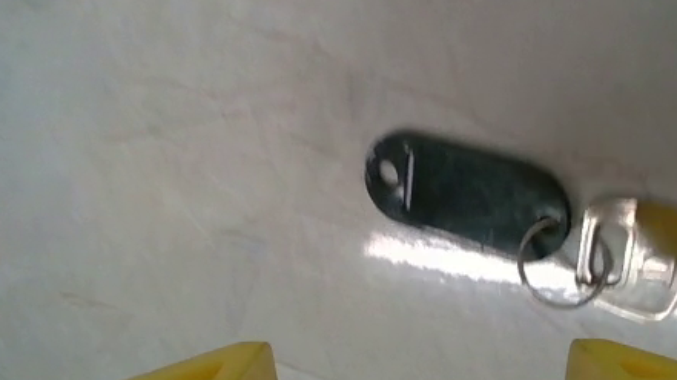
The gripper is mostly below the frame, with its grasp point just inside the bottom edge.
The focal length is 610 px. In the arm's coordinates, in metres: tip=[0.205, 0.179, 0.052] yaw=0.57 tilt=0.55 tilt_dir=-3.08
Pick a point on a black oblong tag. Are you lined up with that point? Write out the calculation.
Black oblong tag: pixel (462, 190)
Where the gripper would land: (512, 270)
Gap right in the picture ≈ -0.011 m
Gap up in the picture ≈ 0.016 m
Picture right, in the arm's axes = (cos(yaw), sin(yaw)) = (cos(0.57), sin(0.57)) = (0.842, 0.540)
Picture up, in the arm's axes = (-sin(yaw), cos(yaw)) = (-0.540, 0.842)
Move = gap right · picture right + gap up · picture up = -0.011 · (0.842, 0.540) + 0.016 · (-0.540, 0.842) = (-0.018, 0.008) m
Goal = tip + move = (0.205, 0.179) + (-0.018, 0.008) = (0.187, 0.187) m
Distance to move = √((-0.018)² + 0.008²) = 0.01970 m
Lined up (within 0.02 m)? 0.01970 < 0.02, so yes
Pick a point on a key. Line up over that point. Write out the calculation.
Key: pixel (639, 262)
Where the gripper would land: (512, 270)
Gap right in the picture ≈ 0.025 m
Gap up in the picture ≈ 0.006 m
Picture right, in the arm's axes = (cos(yaw), sin(yaw)) = (cos(0.57), sin(0.57)) = (0.842, 0.540)
Picture up, in the arm's axes = (-sin(yaw), cos(yaw)) = (-0.540, 0.842)
Move = gap right · picture right + gap up · picture up = 0.025 · (0.842, 0.540) + 0.006 · (-0.540, 0.842) = (0.018, 0.019) m
Goal = tip + move = (0.205, 0.179) + (0.018, 0.019) = (0.223, 0.198) m
Distance to move = √(0.018² + 0.019²) = 0.026 m
Lined up to begin with (within 0.02 m)? 0.026 ≥ 0.02, so no
